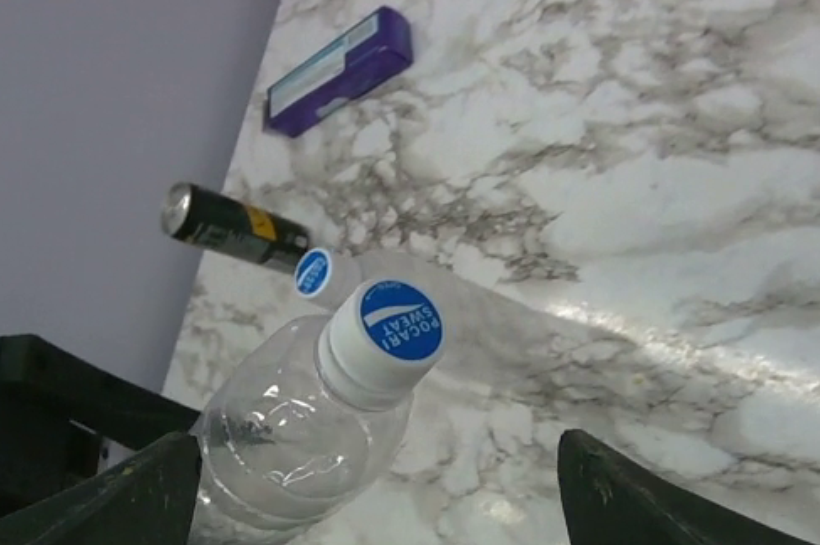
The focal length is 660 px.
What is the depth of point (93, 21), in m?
0.739
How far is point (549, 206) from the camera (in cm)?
51.3
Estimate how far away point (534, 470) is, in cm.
49.0
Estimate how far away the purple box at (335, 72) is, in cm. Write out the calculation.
Real size: about 5.6 cm
Opposite edges: (322, 51), (353, 99)
Apparent size = sqrt((353 - 322)^2 + (99 - 51)^2) = 57 px
Distance from the camera = focal length * real size / apparent size = 660 * 5.6 / 57 = 64.8 cm
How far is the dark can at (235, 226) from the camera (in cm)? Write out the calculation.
Real size: about 5.1 cm
Opposite edges: (226, 252), (244, 203)
Apparent size = sqrt((244 - 226)^2 + (252 - 203)^2) = 52 px
Distance from the camera = focal length * real size / apparent size = 660 * 5.1 / 52 = 64.7 cm
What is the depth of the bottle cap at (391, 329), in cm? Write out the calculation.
Real size: about 3.8 cm
Opposite edges: (336, 394), (423, 293)
Apparent size = sqrt((423 - 336)^2 + (394 - 293)^2) = 133 px
Distance from the camera = focal length * real size / apparent size = 660 * 3.8 / 133 = 18.9 cm
